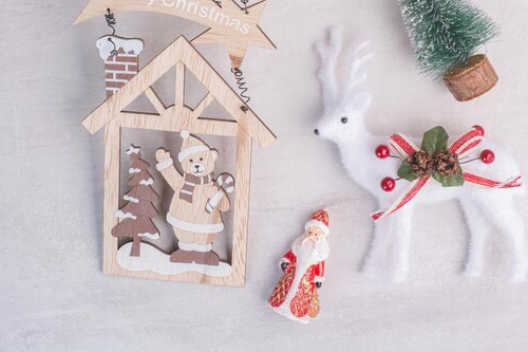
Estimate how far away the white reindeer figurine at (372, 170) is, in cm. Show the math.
Opposite edges: (366, 41), (366, 273)
Actual span: about 12.5 cm
Span in the image = 273 - 41 = 232 px
Focal length: about 830 px
Depth = focal length * actual span / span in the image = 830 * 12.5 / 232 = 44.7 cm
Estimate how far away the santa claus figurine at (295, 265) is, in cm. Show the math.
Opposite edges: (324, 208), (290, 319)
Actual span: about 6.3 cm
Span in the image = sqrt((324 - 290)^2 + (319 - 208)^2) = 116 px
Depth = focal length * actual span / span in the image = 830 * 6.3 / 116 = 45.1 cm
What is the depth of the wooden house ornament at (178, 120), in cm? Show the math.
Opposite edges: (179, 35), (178, 281)
Actual span: about 13.1 cm
Span in the image = sqrt((179 - 178)^2 + (281 - 35)^2) = 246 px
Depth = focal length * actual span / span in the image = 830 * 13.1 / 246 = 44.2 cm
